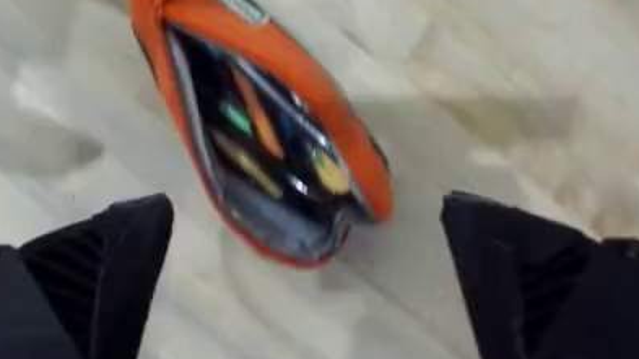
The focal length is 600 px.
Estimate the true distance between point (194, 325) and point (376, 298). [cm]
14 centimetres

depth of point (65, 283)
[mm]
140 millimetres

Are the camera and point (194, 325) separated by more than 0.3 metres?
yes

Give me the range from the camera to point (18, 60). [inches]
17 inches

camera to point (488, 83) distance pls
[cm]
43 centimetres

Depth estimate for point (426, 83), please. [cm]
43 centimetres

